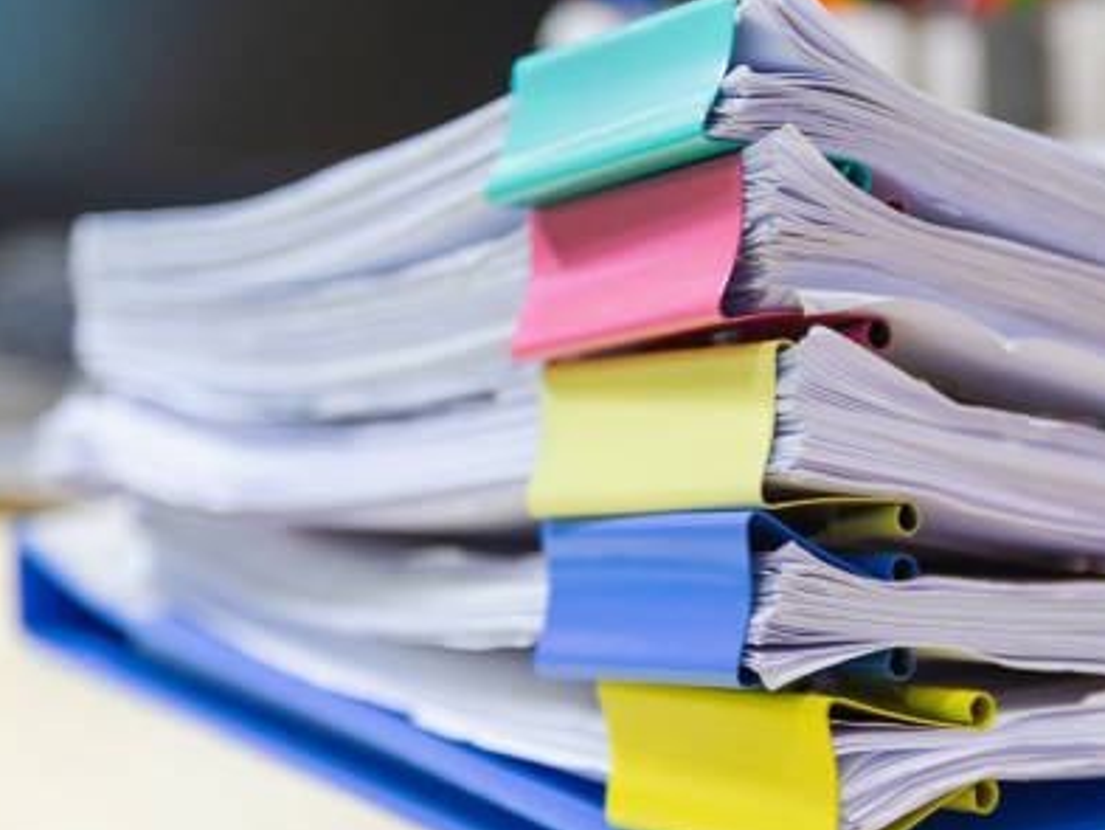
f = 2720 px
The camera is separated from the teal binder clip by 15 inches.
